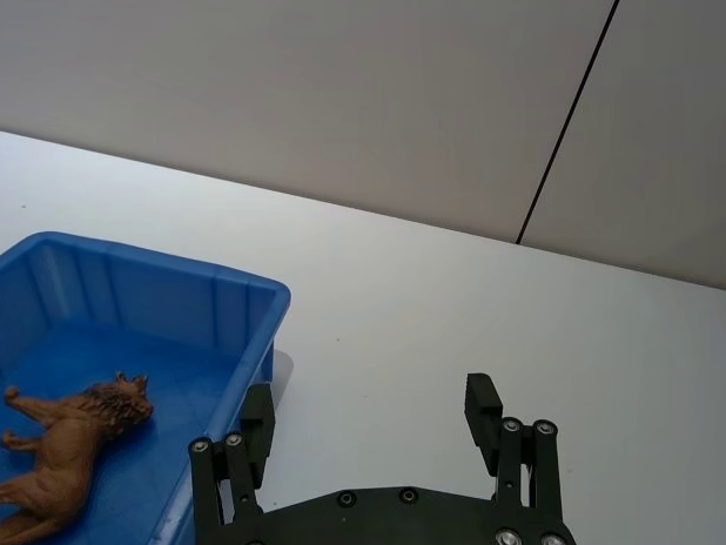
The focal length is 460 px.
Relative to the camera, the spot at <700, 167> sits at a depth of 47.1cm.
From the viewpoint of this photo, the spot at <400, 435> is 31.5cm away.
Along the optical axis, the spot at <186, 462> is offset behind the spot at <39, 519> by 4.8cm.
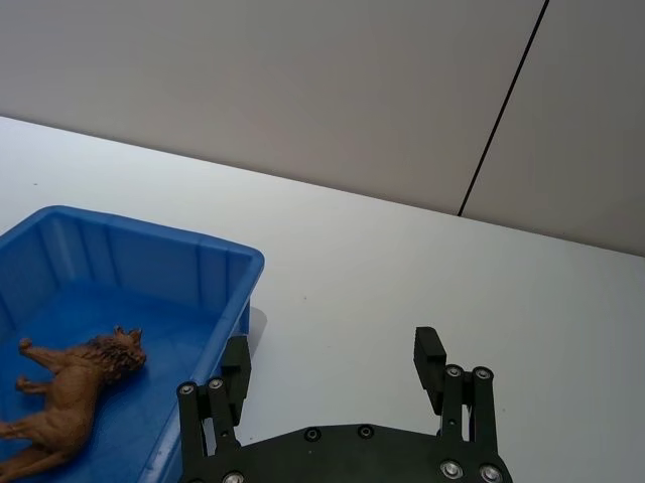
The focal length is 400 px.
Relative to the camera, the spot at <564, 17> sits at a depth of 40.0cm.
From the viewpoint of this photo, the spot at <320, 170> is 54.3cm away.
Along the optical axis, the spot at <295, 252> is offset behind the spot at <283, 314> by 7.0cm.
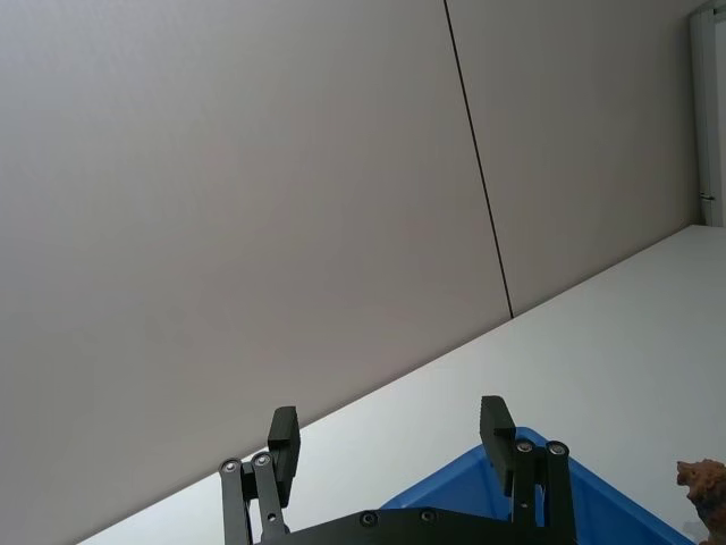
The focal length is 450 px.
Relative to the camera, the spot at <146, 500> sits at a depth of 52.1cm.
From the viewpoint of this photo, the spot at <371, 244> is 58.4cm away.
Along the optical axis, the spot at <205, 414> is offset behind the spot at <49, 111> by 10.8cm.
